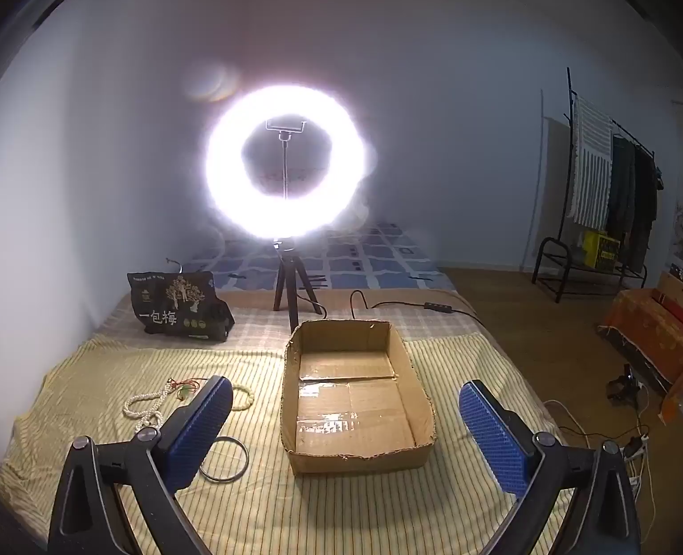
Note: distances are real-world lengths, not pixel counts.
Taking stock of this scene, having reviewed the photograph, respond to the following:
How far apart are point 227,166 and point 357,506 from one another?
556 millimetres

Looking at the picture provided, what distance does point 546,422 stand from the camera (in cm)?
30.4

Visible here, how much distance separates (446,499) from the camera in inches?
8.72

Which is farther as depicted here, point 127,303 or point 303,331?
point 127,303

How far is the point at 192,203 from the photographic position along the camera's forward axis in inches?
41.33

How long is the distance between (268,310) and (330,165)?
36.2 cm

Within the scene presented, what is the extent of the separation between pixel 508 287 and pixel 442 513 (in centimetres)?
179.5

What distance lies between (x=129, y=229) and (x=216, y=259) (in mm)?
410

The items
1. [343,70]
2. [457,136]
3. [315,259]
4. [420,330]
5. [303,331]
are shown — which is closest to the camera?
[303,331]

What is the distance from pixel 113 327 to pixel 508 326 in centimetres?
161.8

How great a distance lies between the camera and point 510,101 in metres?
1.430

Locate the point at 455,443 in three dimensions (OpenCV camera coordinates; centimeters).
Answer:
(15.6, 22.2, 29.9)

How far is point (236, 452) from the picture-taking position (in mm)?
283

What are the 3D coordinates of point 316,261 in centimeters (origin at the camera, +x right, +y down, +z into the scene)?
(-9.3, -6.1, 101.7)

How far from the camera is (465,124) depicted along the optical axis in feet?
5.056

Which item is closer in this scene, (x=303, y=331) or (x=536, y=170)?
(x=303, y=331)

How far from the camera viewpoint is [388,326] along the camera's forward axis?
47.9 centimetres

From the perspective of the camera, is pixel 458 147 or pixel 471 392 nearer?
pixel 471 392

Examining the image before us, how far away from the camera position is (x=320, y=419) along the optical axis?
0.342m

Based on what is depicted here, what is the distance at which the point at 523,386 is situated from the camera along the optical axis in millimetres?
383

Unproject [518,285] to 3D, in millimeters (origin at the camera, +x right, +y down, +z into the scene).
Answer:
(1278, 39, 1681)

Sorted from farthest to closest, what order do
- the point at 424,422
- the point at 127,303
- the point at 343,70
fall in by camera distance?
the point at 343,70 → the point at 127,303 → the point at 424,422

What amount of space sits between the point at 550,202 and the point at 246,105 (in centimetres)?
231.6
